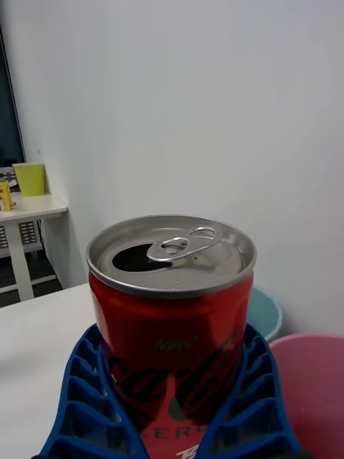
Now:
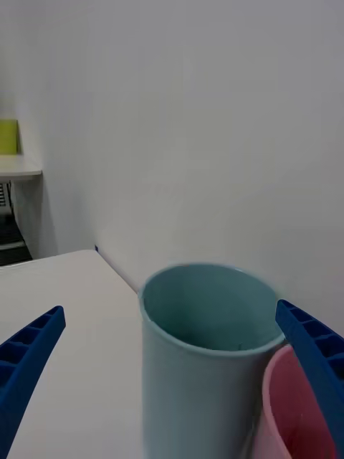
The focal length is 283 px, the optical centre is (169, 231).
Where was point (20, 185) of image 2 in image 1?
[49, 222]
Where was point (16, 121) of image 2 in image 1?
[43, 165]
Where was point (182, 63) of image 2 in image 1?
[176, 110]
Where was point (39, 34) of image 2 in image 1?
[59, 91]
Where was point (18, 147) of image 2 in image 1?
[46, 188]
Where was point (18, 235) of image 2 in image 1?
[50, 269]
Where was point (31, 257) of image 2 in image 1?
[61, 287]
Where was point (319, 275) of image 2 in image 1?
[305, 282]
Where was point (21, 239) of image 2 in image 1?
[53, 273]
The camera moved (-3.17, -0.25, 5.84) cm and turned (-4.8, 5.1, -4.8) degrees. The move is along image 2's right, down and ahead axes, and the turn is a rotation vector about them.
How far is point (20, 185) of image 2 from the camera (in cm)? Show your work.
In image 1: (49, 222)
Lens distortion: small
Corrected for the turn = (49, 222) rotated by (4.8, -5.1, 4.8) degrees = (19, 186)
Shift in x = 19 - 20 = -1 px, too small to triangulate
Depth by eye ≈ 220.8 cm
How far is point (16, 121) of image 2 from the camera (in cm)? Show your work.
In image 1: (43, 165)
Lens distortion: small
Corrected for the turn = (43, 165) rotated by (4.8, -5.1, 4.8) degrees = (15, 124)
Shift in y = 124 - 121 = 3 px, too small to triangulate
Depth by eye ≈ 185.1 cm
